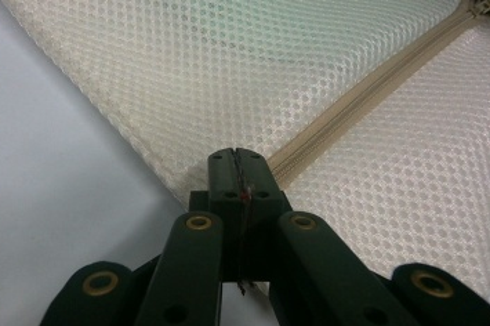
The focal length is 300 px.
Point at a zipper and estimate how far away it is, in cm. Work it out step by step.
Location: (355, 104)
Edge pixels: (365, 78), (383, 99)
Size in the image = sqrt((383 - 365)^2 + (99 - 78)^2) = 28 px
Actual size ≈ 1.2 cm
Distance = focal length * actual size / size in the image = 300 * 1.2 / 28 = 12.9 cm
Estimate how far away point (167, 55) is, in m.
0.123
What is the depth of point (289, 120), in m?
0.113
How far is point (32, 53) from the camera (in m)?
0.132
